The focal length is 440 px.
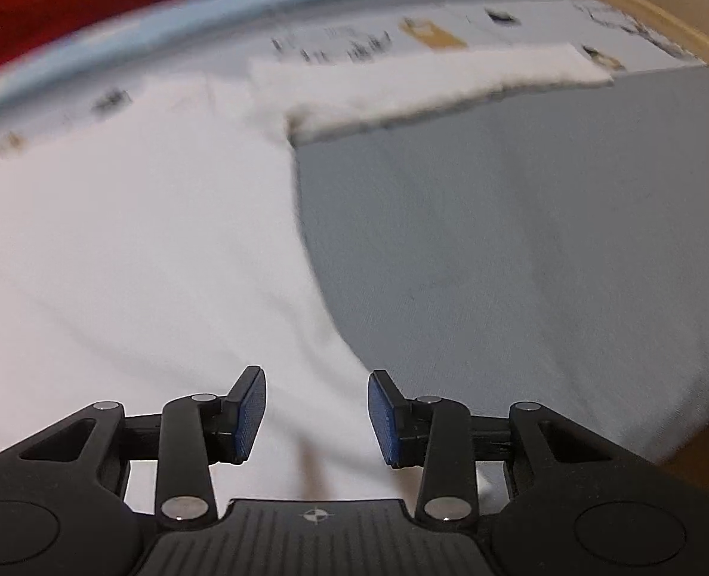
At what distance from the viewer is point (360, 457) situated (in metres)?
0.208

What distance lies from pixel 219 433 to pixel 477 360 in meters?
0.183

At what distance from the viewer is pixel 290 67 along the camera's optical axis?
1.609 ft

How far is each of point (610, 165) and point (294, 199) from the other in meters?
0.294

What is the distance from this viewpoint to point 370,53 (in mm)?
513

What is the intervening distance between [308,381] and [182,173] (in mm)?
238

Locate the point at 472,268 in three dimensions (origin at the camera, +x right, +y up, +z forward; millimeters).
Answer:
(78, 13, 288)

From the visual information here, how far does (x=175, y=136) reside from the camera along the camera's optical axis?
410mm

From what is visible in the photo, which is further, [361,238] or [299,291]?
[361,238]

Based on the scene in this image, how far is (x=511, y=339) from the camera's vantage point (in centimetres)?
25.1

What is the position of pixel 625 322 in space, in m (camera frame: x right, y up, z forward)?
(0.179, -0.023, 0.256)

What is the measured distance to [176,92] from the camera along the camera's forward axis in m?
0.478

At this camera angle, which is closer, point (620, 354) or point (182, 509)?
point (182, 509)

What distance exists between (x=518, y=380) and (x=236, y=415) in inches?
7.24

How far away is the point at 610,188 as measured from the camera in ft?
1.113

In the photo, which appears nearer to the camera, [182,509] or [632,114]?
[182,509]

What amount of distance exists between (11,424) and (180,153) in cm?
28.5

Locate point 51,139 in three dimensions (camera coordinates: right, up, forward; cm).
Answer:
(-37.8, 18.5, 44.3)

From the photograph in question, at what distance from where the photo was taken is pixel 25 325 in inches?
10.57

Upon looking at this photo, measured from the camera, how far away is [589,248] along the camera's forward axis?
0.970ft

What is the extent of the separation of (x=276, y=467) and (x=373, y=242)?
164 mm

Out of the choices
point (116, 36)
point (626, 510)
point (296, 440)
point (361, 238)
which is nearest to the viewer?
point (626, 510)

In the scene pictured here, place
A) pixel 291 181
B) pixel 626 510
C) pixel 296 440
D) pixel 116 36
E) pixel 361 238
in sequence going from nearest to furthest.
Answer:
pixel 626 510 < pixel 296 440 < pixel 361 238 < pixel 291 181 < pixel 116 36
